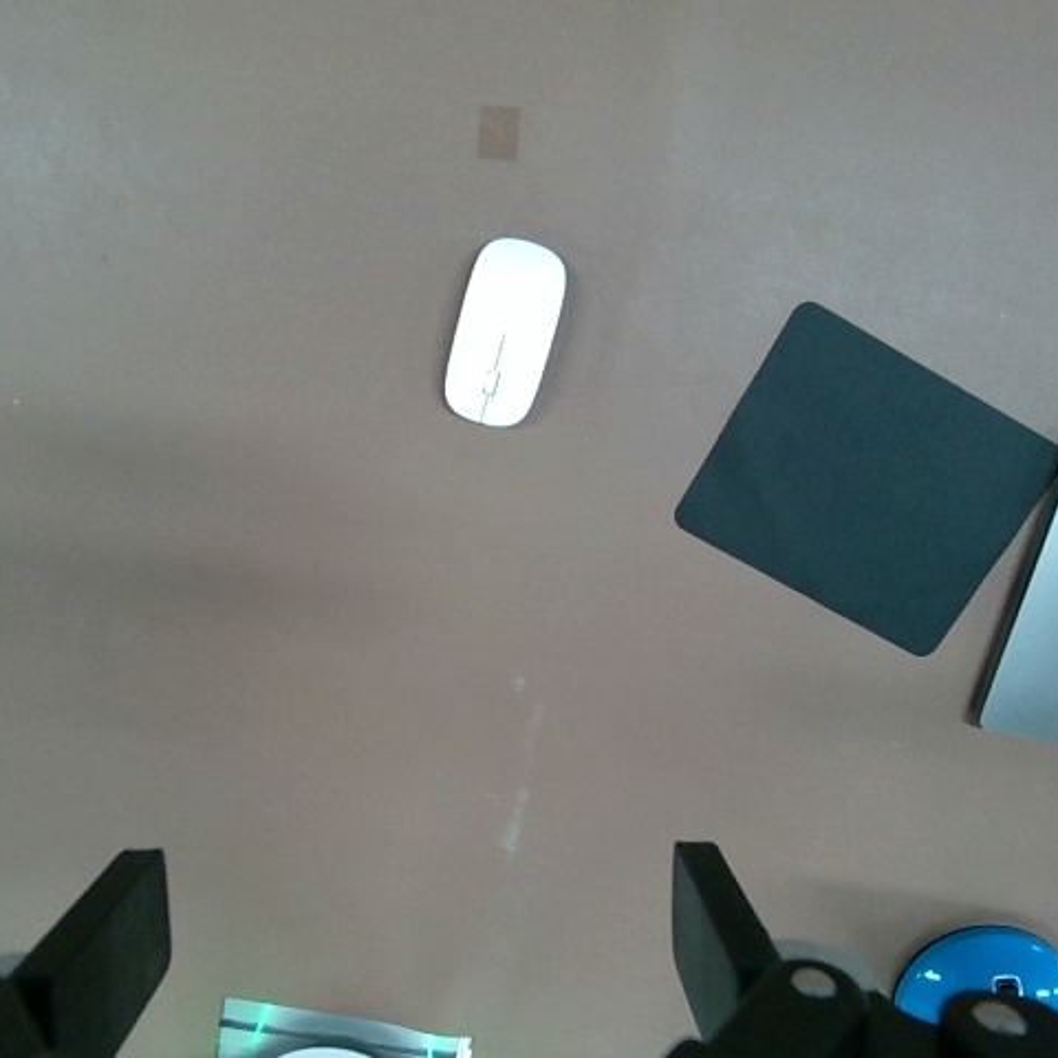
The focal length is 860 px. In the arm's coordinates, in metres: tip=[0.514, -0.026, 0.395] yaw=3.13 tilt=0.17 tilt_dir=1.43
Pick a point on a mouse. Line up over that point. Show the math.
Mouse: at (508, 320)
Spot straight below the gripper: (474, 477)
Gap right in the image ~ 0.023 m
Gap up in the image ~ 0.099 m
Image right, in the arm's axes = (cos(yaw), sin(yaw)) = (cos(3.13), sin(3.13)) = (-1.000, 0.012)
Image up, in the arm's axes = (-sin(yaw), cos(yaw)) = (-0.012, -1.000)
Move = gap right * image right + gap up * image up = 0.023 * (-1.000, 0.012) + 0.099 * (-0.012, -1.000) = (-0.024, -0.099) m
New position = tip + move = (0.514, -0.026) + (-0.024, -0.099) = (0.490, -0.125) m
Distance to move = sqrt((-0.024)**2 + (-0.099)**2) = 0.102 m
Lined up before moving (within 0.02 m)? 0.102 >= 0.02, so no
